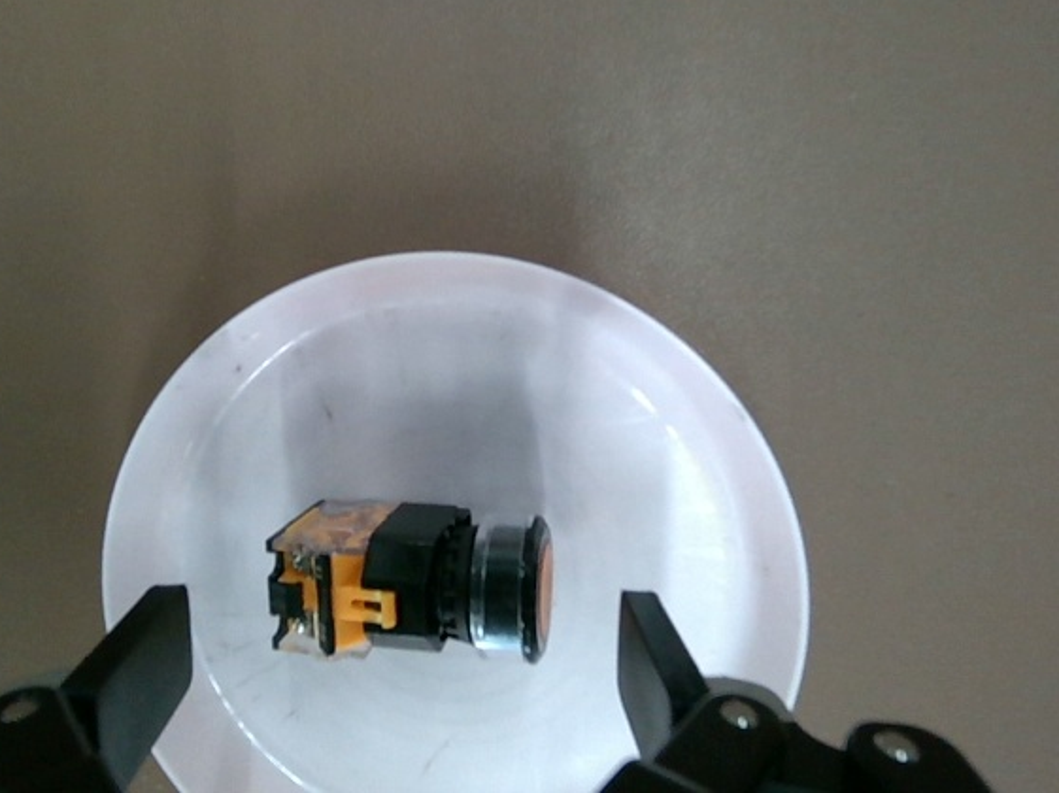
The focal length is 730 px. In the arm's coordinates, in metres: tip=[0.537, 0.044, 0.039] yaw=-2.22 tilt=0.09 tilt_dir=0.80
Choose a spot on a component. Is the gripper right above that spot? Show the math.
Component: pixel (369, 574)
Where the gripper would land: (414, 598)
Gap right in the picture ≈ -0.011 m
Gap up in the picture ≈ 0.004 m
Picture right, in the arm's axes = (cos(yaw), sin(yaw)) = (cos(-2.22), sin(-2.22)) = (-0.605, -0.797)
Picture up, in the arm's axes = (-sin(yaw), cos(yaw)) = (0.797, -0.605)
Move = gap right × picture right + gap up × picture up = -0.011 × (-0.605, -0.797) + 0.004 × (0.797, -0.605) = (0.010, 0.006) m
Goal = tip + move = (0.537, 0.044) + (0.010, 0.006) = (0.547, 0.050) m
Length of the move = √(0.010² + 0.006²) = 0.012 m
Lined up (within 0.02 m)? 0.012 < 0.02, so yes
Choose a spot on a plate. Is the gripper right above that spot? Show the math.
Plate: pixel (489, 386)
Where the gripper would land: (414, 598)
Gap right in the picture ≈ 0.017 m
Gap up in the picture ≈ 0.044 m
Picture right, in the arm's axes = (cos(yaw), sin(yaw)) = (cos(-2.22), sin(-2.22)) = (-0.605, -0.797)
Picture up, in the arm's axes = (-sin(yaw), cos(yaw)) = (0.797, -0.605)
Move = gap right × picture right + gap up × picture up = 0.017 × (-0.605, -0.797) + 0.044 × (0.797, -0.605) = (0.025, -0.040) m
Goal = tip + move = (0.537, 0.044) + (0.025, -0.040) = (0.562, 0.004) m
Length of the move = √(0.025² + (-0.040)²) = 0.047 m
Lined up (within 0.02 m)? 0.047 ≥ 0.02, so no
